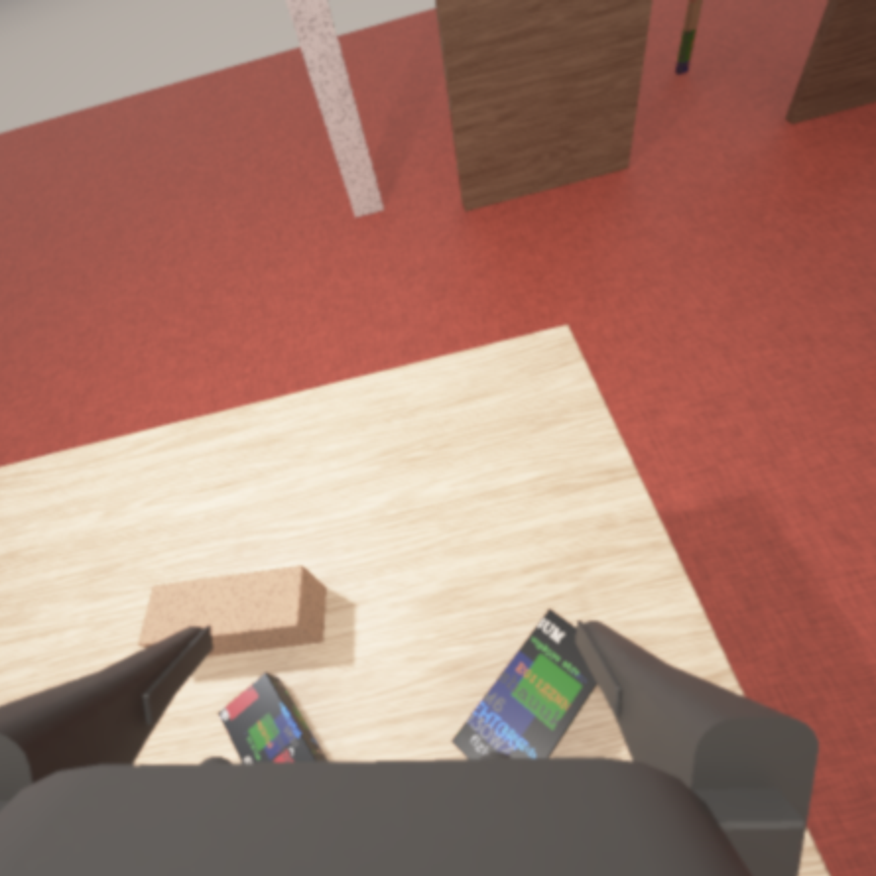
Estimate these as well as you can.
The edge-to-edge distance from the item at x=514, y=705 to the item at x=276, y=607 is 6.5 inches.
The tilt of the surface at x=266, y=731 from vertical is 90 degrees.
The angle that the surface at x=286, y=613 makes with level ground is 1 degree.
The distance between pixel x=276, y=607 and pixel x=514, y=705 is 9.1 inches.
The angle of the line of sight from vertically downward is 38 degrees.
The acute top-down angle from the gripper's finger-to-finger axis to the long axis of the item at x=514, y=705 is 48 degrees.
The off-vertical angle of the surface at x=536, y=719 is 90 degrees.
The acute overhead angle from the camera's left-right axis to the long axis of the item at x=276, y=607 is 4 degrees.
